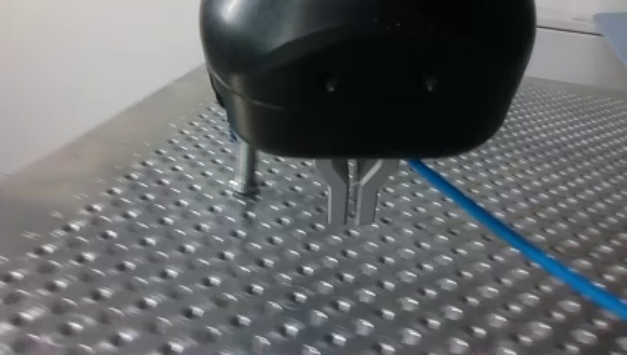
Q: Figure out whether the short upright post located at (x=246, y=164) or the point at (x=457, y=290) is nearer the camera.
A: point at (x=457, y=290)
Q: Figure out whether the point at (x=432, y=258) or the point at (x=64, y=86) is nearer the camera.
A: point at (x=432, y=258)
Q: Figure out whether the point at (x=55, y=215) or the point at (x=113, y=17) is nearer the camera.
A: point at (x=55, y=215)
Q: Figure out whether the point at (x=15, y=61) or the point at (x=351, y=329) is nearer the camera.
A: point at (x=351, y=329)
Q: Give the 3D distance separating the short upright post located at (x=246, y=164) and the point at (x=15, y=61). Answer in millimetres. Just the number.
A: 1354
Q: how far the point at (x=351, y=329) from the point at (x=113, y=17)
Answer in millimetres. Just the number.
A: 1249
